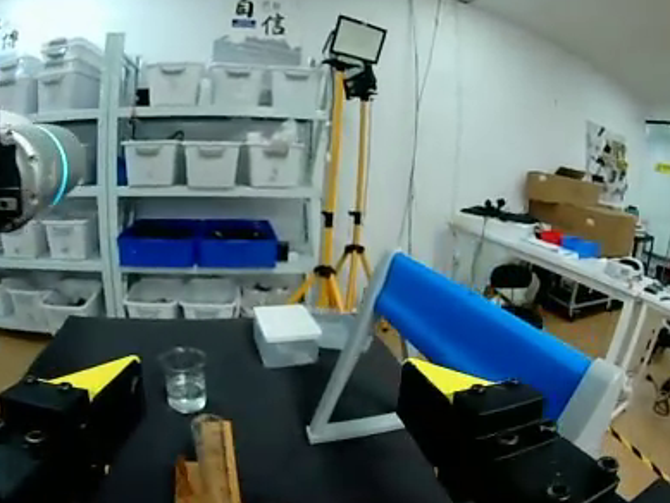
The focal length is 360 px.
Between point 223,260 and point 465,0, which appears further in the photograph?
point 465,0

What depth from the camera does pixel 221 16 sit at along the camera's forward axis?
1.98m

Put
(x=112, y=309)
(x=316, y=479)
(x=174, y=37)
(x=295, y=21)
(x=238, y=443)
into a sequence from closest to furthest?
(x=316, y=479), (x=238, y=443), (x=112, y=309), (x=174, y=37), (x=295, y=21)

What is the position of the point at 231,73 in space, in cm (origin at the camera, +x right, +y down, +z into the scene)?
(-50.7, -92.0, 165.5)

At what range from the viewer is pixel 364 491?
0.36 metres

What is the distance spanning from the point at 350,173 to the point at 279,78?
933 mm

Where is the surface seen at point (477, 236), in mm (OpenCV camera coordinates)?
(946, -87, 2265)

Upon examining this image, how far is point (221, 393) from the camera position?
52.5 cm

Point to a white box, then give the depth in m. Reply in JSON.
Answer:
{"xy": [285, 333], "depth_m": 0.622}

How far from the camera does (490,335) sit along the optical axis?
0.803ft

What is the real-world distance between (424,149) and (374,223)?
70.5cm

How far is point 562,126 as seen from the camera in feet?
10.27

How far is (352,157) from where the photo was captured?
8.143 feet

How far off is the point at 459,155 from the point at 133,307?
8.535 feet

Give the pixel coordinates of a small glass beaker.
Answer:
(183, 378)

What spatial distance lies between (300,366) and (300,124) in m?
1.91

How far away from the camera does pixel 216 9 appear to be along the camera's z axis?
1954 millimetres

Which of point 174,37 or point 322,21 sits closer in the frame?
point 174,37

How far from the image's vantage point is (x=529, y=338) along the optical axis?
213mm
